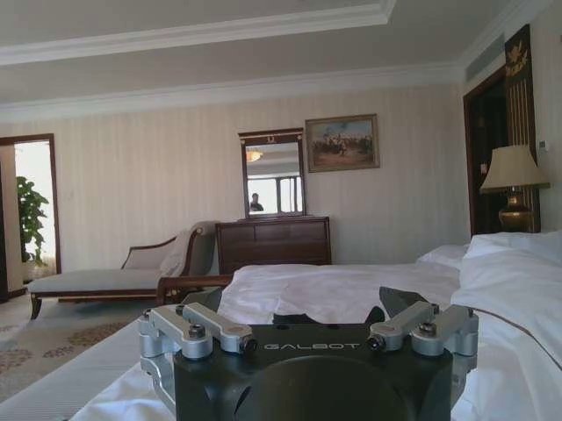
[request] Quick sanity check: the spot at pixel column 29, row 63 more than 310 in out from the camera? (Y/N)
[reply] N
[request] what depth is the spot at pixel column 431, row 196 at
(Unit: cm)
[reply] 380.7
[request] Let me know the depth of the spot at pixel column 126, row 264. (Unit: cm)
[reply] 402.7
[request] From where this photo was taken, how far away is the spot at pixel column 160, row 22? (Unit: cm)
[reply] 288.3
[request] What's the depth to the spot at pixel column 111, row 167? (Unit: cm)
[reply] 416.2
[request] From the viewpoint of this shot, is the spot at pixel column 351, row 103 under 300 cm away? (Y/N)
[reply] N
